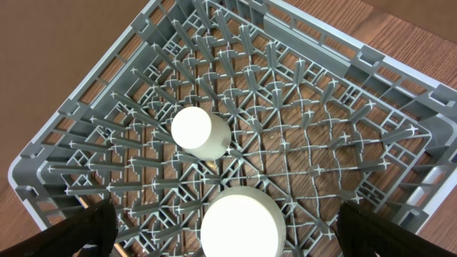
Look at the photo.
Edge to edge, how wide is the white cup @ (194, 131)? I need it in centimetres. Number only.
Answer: 6.3
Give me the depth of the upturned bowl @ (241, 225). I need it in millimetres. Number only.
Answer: 285
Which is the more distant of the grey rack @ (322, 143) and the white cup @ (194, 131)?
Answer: grey rack
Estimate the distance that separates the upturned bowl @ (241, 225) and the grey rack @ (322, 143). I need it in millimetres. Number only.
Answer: 187
